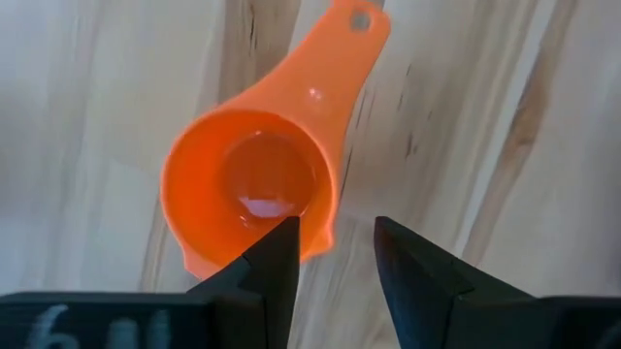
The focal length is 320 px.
Operator: How far does the orange cup at pixel (255, 183) lie from the point of view of this shot? Reply in plain English.
Robot: About 0.171 metres.
Operator: what's the side-to-side gap from the fingers to the orange cup at pixel (255, 183)
Reply in plain English.
Robot: 0.041 metres to the left, roughly.
